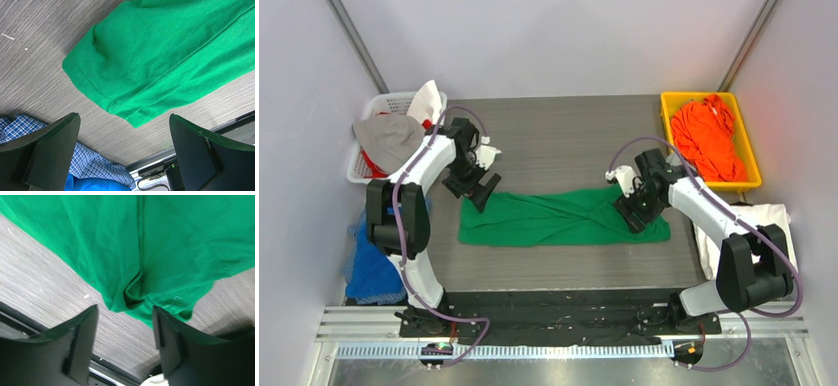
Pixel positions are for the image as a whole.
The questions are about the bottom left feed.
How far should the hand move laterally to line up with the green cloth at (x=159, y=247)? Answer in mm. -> Looks like 33 millimeters to the right.
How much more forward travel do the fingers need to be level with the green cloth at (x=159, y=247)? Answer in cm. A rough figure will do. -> Roughly 5 centimeters.
